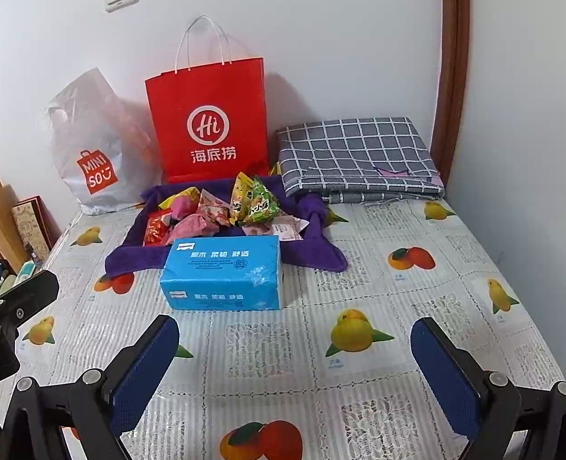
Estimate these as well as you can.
The distance between the lens and the worktop at pixel x=380, y=383 is 261mm.
The camera is separated from the point at x=301, y=97 by 609mm.
From the viewpoint of this photo, the point at x=275, y=387 is 267mm away.
The distance between the camera and the point at x=219, y=341 comes out to 318mm.
The distance from the camera to the point at x=248, y=359 is 296mm.
Between the point at x=392, y=407 and the point at x=124, y=396, the one closer to the camera is the point at x=124, y=396.
